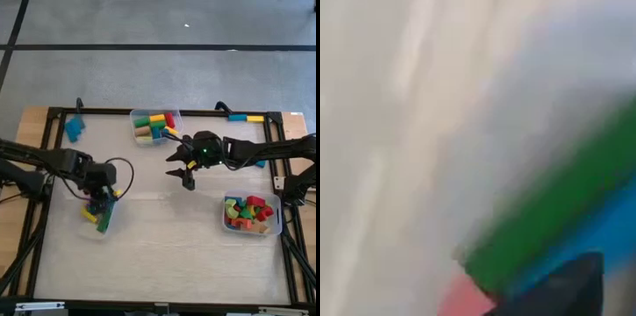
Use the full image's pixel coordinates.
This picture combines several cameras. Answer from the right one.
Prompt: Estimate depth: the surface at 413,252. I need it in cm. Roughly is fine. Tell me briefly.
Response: The surface at 413,252 has a depth from the camera of 20 centimeters.

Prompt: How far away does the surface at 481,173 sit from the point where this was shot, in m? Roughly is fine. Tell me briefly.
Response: The z-distance from the camera to the surface at 481,173 is 0.19 meters.

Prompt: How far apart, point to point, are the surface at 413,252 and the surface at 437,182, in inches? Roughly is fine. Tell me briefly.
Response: The distance from the surface at 413,252 to the surface at 437,182 is 1 inch.

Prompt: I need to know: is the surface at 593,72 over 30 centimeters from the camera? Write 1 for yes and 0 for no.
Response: 0

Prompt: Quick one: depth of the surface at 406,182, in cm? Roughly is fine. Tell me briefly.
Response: The distance from the camera to the surface at 406,182 is 20 centimeters.

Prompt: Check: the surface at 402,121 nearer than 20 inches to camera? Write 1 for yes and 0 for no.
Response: 1

